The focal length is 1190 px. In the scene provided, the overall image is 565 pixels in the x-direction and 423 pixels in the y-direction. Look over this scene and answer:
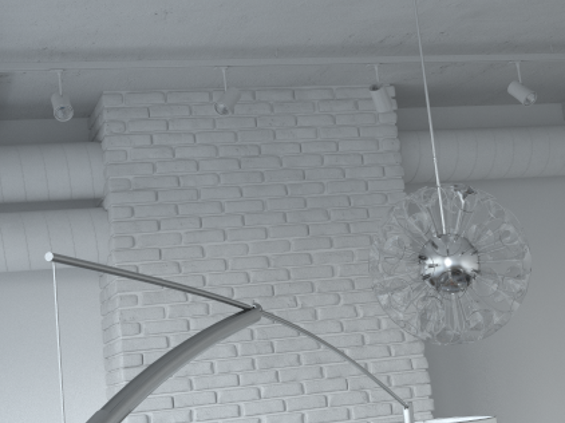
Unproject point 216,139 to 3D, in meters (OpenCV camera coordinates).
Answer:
(-0.36, -0.39, 6.37)

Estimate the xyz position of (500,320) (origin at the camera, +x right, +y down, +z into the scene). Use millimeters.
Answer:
(744, 371, 4108)

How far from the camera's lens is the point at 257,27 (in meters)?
5.43

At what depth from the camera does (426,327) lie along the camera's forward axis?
4.24 metres

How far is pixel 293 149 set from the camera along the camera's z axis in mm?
6483

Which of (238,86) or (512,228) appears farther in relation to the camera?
(238,86)

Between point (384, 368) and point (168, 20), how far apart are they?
232 centimetres

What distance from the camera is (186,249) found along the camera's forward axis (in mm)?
6219

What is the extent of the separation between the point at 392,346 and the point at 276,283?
722 millimetres

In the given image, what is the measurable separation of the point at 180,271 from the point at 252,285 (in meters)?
0.39

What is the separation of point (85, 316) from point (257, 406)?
3.71ft

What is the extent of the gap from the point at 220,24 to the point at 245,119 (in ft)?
3.80

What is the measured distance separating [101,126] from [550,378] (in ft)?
10.3

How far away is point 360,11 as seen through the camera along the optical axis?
5.35 m

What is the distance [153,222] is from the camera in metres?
6.19

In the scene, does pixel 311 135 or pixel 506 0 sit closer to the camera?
pixel 506 0

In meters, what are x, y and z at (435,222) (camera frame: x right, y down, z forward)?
(0.52, 0.04, 4.05)

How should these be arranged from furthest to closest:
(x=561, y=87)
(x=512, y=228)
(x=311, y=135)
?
(x=561, y=87), (x=311, y=135), (x=512, y=228)

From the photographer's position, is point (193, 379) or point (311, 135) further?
point (311, 135)

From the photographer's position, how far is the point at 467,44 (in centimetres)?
609

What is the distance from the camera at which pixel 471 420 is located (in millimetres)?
2857

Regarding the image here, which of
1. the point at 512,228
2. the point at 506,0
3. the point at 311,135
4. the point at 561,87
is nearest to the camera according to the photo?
the point at 512,228

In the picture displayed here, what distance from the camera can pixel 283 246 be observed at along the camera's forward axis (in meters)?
6.38
